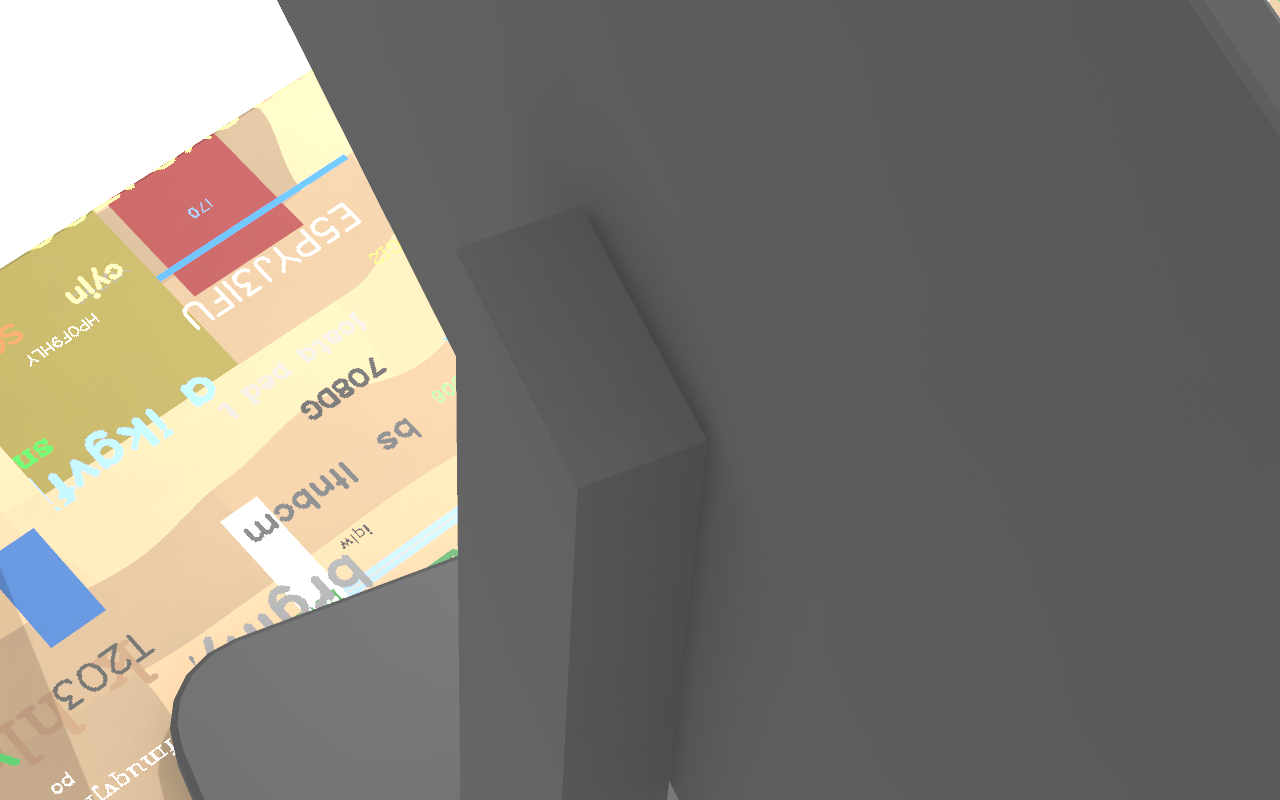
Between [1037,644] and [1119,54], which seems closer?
[1119,54]

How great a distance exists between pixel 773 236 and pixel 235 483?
409mm

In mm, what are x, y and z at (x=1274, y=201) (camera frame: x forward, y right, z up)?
(358, 68, 21)

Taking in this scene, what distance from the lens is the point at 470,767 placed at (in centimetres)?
77.9

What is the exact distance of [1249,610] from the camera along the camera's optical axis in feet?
1.314

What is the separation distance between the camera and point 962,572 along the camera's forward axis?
0.492 metres

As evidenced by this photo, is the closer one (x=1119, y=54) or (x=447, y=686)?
(x=1119, y=54)

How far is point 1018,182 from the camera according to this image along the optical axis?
422mm

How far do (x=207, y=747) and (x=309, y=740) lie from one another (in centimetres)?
2.6

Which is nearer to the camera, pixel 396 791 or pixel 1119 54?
pixel 1119 54

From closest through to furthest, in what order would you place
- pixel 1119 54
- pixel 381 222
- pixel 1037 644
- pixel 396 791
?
pixel 1119 54 < pixel 1037 644 < pixel 396 791 < pixel 381 222

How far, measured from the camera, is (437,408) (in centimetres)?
92.1

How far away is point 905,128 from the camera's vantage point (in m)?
0.452

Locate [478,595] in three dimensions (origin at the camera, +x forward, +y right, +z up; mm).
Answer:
(700, -34, -41)

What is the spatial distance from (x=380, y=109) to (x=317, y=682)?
0.584 feet

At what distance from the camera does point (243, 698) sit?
860 millimetres

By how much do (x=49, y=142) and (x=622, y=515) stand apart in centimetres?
155.5

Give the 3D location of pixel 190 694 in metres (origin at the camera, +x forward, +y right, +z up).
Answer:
(0.860, -0.115, -0.076)

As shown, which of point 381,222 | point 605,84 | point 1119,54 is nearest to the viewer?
point 1119,54

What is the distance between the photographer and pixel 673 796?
2.791ft

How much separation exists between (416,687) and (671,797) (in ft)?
0.237

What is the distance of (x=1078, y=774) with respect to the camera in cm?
47.5

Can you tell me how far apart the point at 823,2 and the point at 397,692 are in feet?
1.403
